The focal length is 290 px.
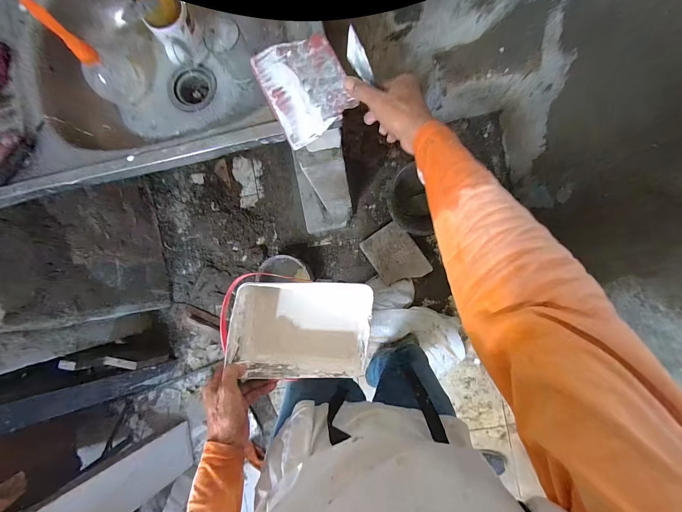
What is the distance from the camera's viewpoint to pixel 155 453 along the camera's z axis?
1287 mm

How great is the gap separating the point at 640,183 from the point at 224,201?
1.431 meters

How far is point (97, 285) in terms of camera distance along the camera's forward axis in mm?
1016

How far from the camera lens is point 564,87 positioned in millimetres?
889

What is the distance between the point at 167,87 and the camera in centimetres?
62.9

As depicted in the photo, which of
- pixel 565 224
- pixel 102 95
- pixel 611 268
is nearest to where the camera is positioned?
pixel 102 95

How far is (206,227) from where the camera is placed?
54.76 inches

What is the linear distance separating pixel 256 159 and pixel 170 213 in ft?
1.589

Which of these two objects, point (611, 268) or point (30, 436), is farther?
point (30, 436)

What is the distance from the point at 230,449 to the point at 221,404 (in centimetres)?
6.2

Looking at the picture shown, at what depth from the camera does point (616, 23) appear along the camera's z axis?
0.696 metres

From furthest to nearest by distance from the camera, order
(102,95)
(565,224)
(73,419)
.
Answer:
(73,419) → (565,224) → (102,95)

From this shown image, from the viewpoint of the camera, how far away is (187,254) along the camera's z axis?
4.587 feet

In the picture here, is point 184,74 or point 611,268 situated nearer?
point 184,74

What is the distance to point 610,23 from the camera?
71.2 cm

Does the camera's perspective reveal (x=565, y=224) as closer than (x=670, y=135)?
No

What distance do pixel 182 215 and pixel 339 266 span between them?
2.602ft

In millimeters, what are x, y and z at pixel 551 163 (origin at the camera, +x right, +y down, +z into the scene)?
(716, -314, 997)

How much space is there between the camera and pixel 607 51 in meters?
0.736

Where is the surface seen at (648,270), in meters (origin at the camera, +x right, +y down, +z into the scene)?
(0.731, 0.034, 0.698)

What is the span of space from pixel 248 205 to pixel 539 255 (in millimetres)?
1303

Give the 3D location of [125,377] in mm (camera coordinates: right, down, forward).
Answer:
(-894, 502, 1216)

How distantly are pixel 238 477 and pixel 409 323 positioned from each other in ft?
3.172
